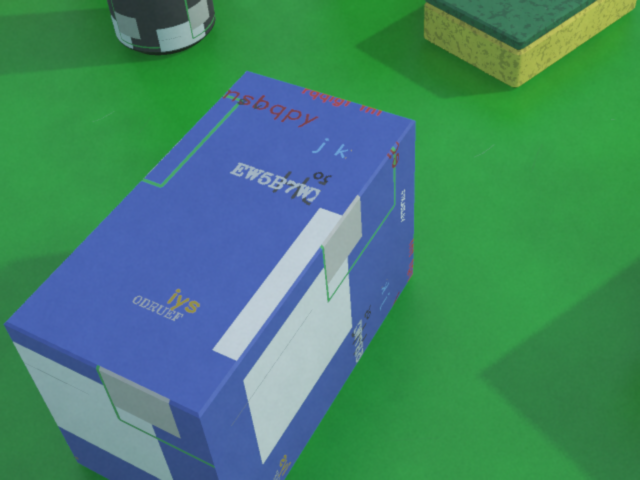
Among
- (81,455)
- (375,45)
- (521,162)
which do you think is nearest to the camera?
(81,455)

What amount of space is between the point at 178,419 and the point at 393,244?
115 mm

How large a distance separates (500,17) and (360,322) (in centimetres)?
18.2

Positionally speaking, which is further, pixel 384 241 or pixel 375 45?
pixel 375 45

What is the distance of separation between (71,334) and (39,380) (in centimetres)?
3.2

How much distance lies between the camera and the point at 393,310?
0.338 meters

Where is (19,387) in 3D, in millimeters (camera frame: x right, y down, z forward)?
(-110, 54, 325)

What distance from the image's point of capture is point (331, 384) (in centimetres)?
30.4

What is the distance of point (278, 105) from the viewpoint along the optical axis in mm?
301

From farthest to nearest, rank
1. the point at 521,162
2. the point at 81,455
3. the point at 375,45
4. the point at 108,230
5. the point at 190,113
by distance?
the point at 375,45
the point at 190,113
the point at 521,162
the point at 81,455
the point at 108,230

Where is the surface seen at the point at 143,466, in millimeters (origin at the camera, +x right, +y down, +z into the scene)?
(-53, 68, 269)

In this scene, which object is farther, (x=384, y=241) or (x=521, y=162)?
(x=521, y=162)

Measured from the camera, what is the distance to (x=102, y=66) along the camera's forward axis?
45.8cm

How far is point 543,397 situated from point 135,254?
0.148 m

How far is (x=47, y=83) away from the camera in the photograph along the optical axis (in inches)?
17.74

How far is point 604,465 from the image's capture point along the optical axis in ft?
0.949

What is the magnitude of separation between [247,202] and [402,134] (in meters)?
0.056

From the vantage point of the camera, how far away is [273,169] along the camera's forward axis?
28.0cm

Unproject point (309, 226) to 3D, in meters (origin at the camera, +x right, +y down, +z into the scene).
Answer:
(-0.003, -0.004, 0.262)

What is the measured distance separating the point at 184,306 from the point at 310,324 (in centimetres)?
4.2

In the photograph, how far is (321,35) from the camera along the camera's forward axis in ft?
1.520

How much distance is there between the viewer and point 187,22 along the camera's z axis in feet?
1.469
